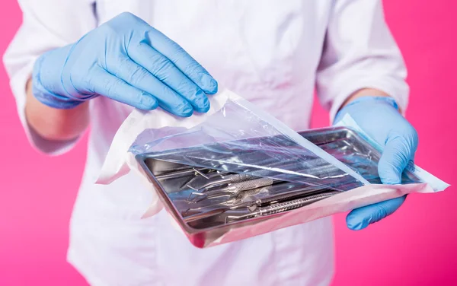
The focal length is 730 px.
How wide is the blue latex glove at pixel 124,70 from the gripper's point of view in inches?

Measured across, the blue latex glove at pixel 124,70 comes to 3.2 inches.

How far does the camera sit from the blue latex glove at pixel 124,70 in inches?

The blue latex glove at pixel 124,70 lies at roughly 25.9 inches from the camera.

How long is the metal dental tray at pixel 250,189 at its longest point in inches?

Judging from the image, the metal dental tray at pixel 250,189 is about 8.8 inches long.

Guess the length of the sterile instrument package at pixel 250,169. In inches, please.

At its longest, the sterile instrument package at pixel 250,169 measures roughly 12.2 inches.

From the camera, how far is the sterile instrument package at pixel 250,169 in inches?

The distance between the lens and the sterile instrument package at pixel 250,169 is 26.4 inches.

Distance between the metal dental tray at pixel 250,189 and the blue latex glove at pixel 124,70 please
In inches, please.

The estimated distance from the blue latex glove at pixel 124,70 to the metal dental tray at pixel 250,189 is 6.2 inches.

